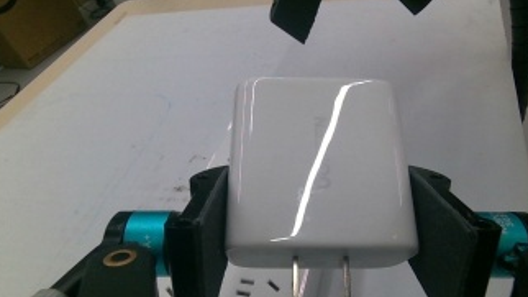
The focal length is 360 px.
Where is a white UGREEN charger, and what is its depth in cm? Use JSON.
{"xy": [320, 209], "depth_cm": 7.8}
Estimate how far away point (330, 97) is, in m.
0.089
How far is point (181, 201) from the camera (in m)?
0.271
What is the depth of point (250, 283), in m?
0.184
